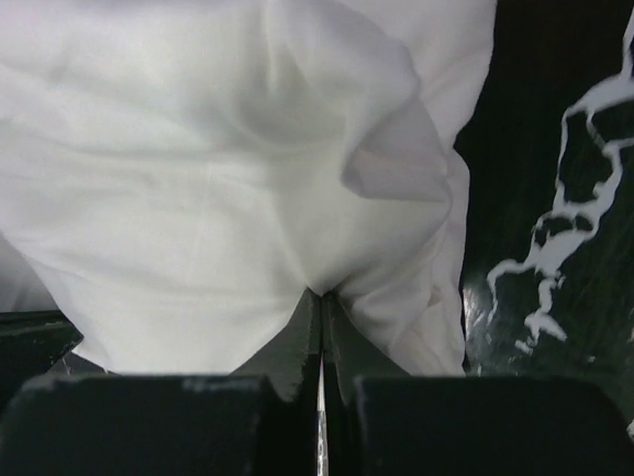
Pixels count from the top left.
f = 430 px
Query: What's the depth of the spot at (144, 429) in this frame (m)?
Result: Approx. 0.03 m.
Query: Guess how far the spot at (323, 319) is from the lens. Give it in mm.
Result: Approx. 114 mm.
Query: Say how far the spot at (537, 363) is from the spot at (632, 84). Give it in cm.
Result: Approx. 9 cm.
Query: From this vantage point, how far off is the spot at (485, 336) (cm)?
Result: Approx. 15 cm.
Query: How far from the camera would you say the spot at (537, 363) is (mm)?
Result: Approx. 143 mm.
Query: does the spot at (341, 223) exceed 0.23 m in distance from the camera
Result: No.
